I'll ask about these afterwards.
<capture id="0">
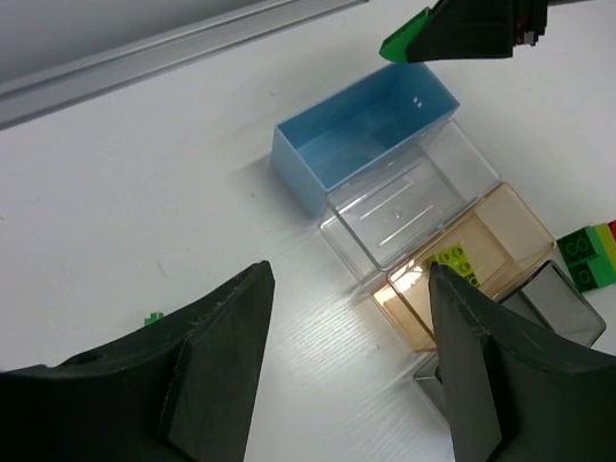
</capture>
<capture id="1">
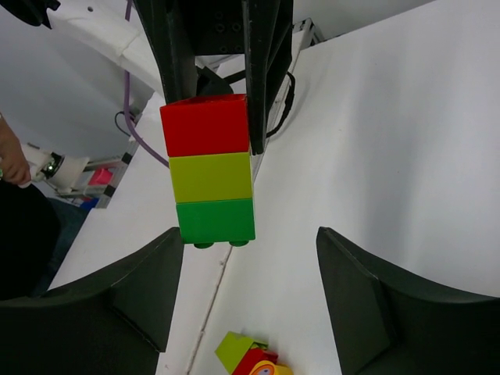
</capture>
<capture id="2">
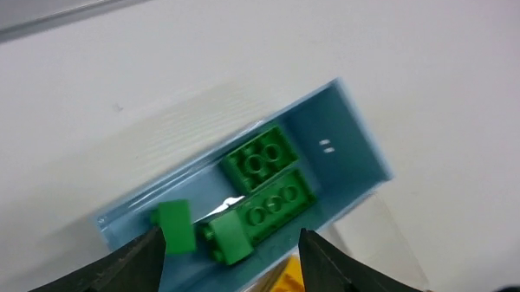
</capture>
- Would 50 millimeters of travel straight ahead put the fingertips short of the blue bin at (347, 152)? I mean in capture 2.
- yes
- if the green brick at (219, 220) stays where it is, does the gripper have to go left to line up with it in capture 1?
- yes
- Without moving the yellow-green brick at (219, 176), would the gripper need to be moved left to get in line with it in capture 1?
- yes
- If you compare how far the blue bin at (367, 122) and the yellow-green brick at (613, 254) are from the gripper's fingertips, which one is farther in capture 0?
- the yellow-green brick
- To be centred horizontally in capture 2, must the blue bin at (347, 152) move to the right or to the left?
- left
